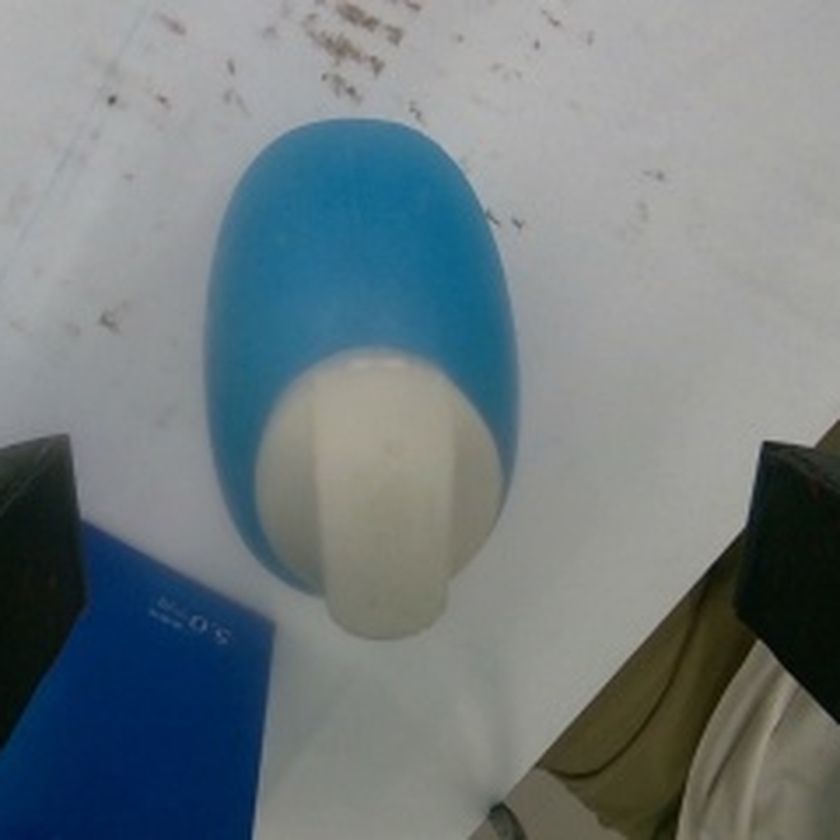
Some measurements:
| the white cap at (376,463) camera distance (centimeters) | 9.2 |
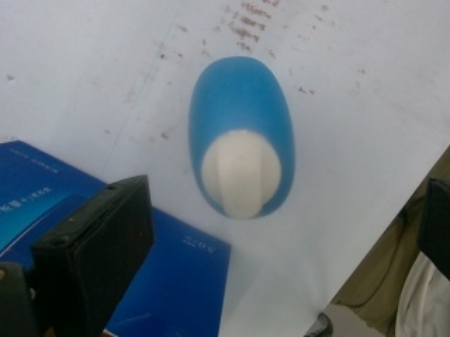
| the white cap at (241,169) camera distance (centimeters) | 11.8 |
